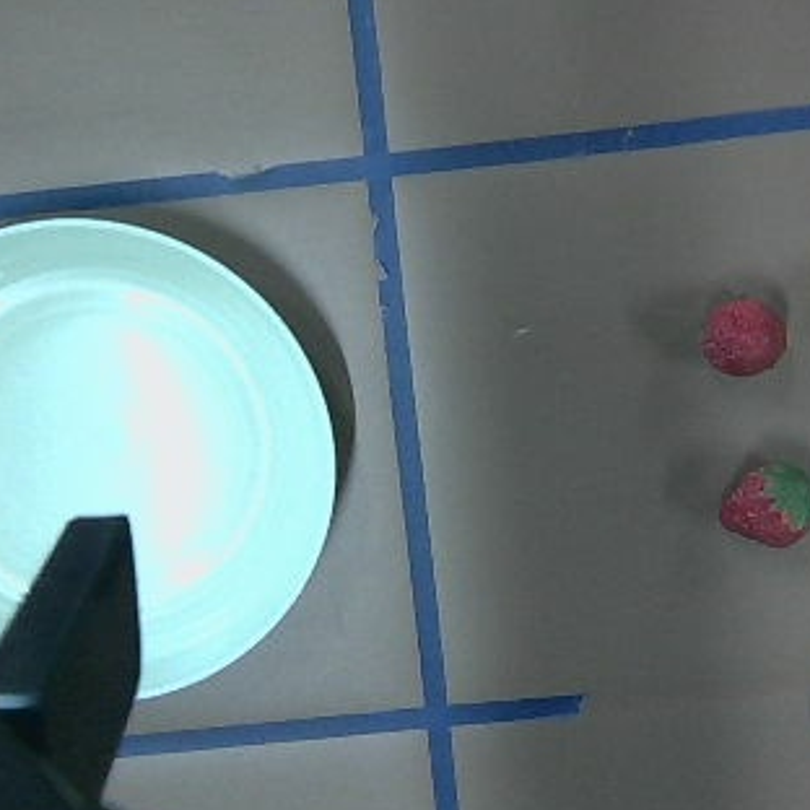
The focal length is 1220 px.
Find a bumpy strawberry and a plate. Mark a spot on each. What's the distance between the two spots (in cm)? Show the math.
Bumpy strawberry: at (772, 507), depth ≈ 47.0 cm
Plate: at (68, 369), depth ≈ 49.0 cm
Difference in the image plane ≈ 28.3 cm
Depth difference = 49.0 - 47.0 = 2.0 cm
Distance = √(difference in the image plane² + depth difference²) = √(28.3² + 2.0²) = 28.4 cm
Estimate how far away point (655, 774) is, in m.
0.519
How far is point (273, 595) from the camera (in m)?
0.485
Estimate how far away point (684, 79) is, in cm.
47.3
